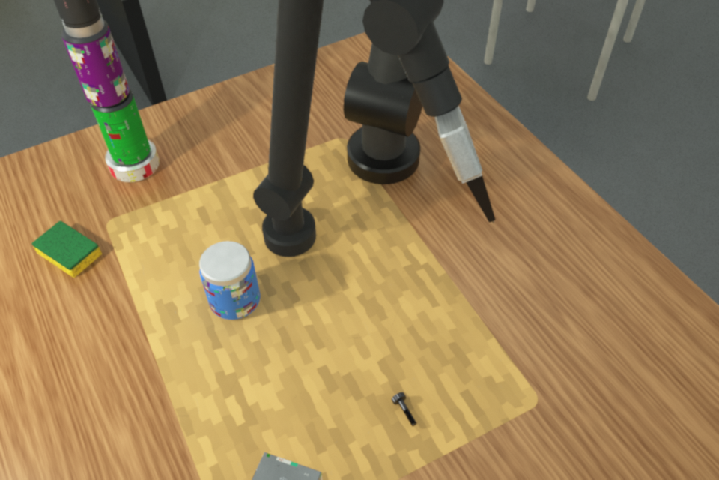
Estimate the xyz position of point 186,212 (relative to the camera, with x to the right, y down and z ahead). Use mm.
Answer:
(-284, -45, 1127)

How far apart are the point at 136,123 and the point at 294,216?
31.3 cm

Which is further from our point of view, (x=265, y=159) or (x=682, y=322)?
(x=265, y=159)

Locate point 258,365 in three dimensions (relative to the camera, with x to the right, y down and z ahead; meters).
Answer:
(-0.141, 0.174, 0.949)

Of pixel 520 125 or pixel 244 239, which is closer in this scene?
pixel 244 239

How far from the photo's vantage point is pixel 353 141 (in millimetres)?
1182

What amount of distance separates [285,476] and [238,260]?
1.064ft

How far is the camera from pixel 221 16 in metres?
2.612

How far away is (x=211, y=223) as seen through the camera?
111.2cm

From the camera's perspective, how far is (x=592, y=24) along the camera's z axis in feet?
8.413

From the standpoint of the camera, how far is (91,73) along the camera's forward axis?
1.002 metres

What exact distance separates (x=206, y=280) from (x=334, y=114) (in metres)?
0.476

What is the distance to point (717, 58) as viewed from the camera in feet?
7.973

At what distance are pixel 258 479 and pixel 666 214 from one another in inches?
64.11

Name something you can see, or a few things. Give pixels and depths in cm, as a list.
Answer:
- jar (229, 280): 92.2 cm
- bolt (400, 401): 89.9 cm

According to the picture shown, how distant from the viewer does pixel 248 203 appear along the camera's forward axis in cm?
113.9

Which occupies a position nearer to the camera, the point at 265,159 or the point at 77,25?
the point at 77,25

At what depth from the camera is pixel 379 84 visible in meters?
1.053
